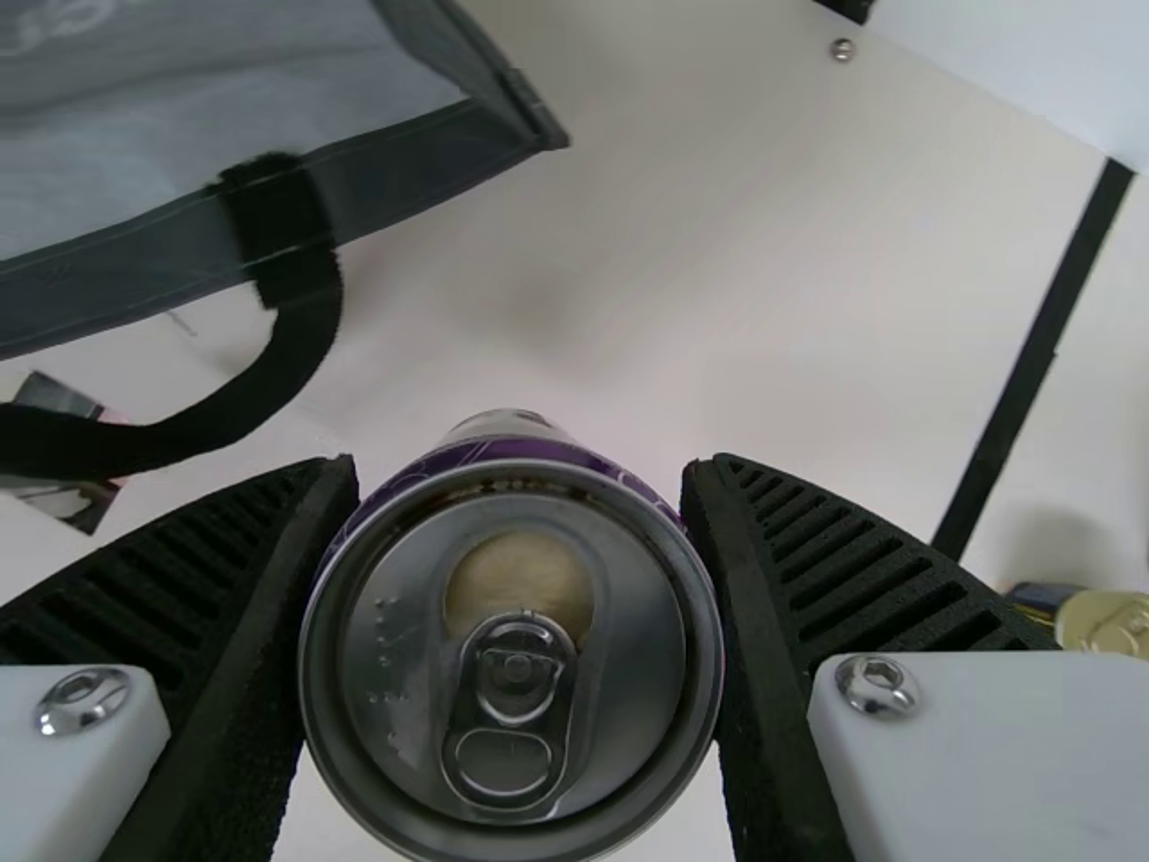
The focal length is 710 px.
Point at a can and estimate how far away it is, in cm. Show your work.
Position in the image: (512, 636)
Edge pixels: (339, 532), (681, 788)
Size in the image = √((681 - 339)² + (788 - 532)²) = 427 px
Actual size ≈ 5.6 cm
Distance from the camera = focal length × actual size / size in the image = 710 × 5.6 / 427 = 9.3 cm
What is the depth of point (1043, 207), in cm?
38.6
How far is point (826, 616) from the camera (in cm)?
8.0
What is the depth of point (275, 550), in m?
0.092
